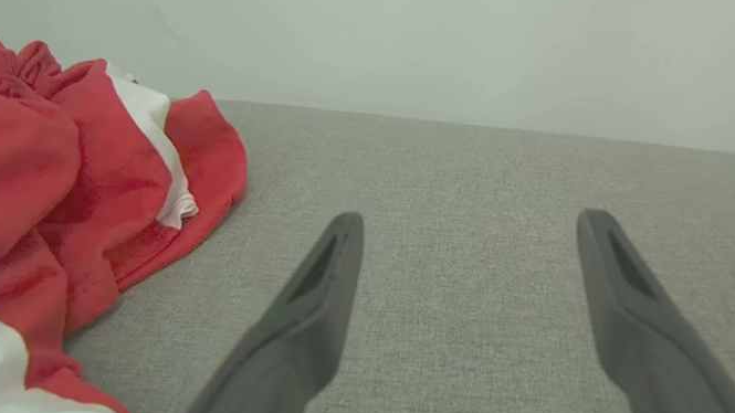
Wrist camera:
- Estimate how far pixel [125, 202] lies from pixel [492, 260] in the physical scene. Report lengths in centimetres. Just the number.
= 18.8
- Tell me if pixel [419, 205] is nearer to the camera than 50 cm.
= yes
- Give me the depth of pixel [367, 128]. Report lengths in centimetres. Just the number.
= 44.2
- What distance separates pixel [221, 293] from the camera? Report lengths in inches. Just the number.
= 10.8
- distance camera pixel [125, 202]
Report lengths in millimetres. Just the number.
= 286
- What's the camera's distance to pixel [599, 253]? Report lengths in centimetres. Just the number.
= 9.0
